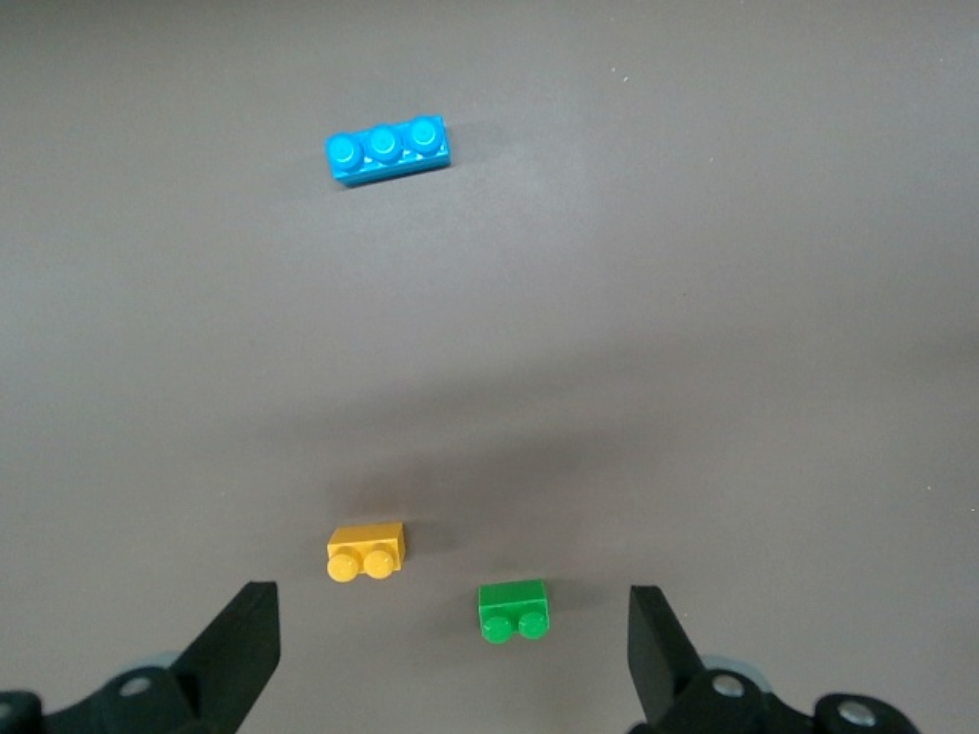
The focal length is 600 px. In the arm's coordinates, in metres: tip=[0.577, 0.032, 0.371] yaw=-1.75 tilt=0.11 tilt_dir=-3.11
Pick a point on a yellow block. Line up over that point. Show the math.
Yellow block: pixel (361, 549)
Where the gripper would land: (473, 361)
Gap right in the image ≈ -0.101 m
Gap up in the image ≈ -0.157 m
Image right, in the arm's axes = (cos(yaw), sin(yaw)) = (cos(-1.75), sin(-1.75)) = (-0.178, -0.984)
Image up, in the arm's axes = (-sin(yaw), cos(yaw)) = (0.984, -0.178)
Move = gap right · image right + gap up · image up = -0.101 · (-0.178, -0.984) + (-0.157) · (0.984, -0.178) = (-0.137, 0.127) m
Goal = tip + move = (0.577, 0.032) + (-0.137, 0.127) = (0.440, 0.159) m
Length of the move = √((-0.137)² + 0.127²) = 0.187 m
Lined up before the move (within 0.02 m)? 0.187 ≥ 0.02, so no
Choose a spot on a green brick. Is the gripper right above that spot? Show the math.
Green brick: pixel (511, 607)
Where the gripper would land: (473, 361)
Gap right in the image ≈ 0.030 m
Gap up in the image ≈ -0.222 m
Image right, in the arm's axes = (cos(yaw), sin(yaw)) = (cos(-1.75), sin(-1.75)) = (-0.178, -0.984)
Image up, in the arm's axes = (-sin(yaw), cos(yaw)) = (0.984, -0.178)
Move = gap right · image right + gap up · image up = 0.030 · (-0.178, -0.984) + (-0.222) · (0.984, -0.178) = (-0.224, 0.010) m
Goal = tip + move = (0.577, 0.032) + (-0.224, 0.010) = (0.353, 0.042) m
Length of the move = √((-0.224)² + 0.010²) = 0.224 m
Lined up (within 0.02 m)? 0.224 ≥ 0.02, so no
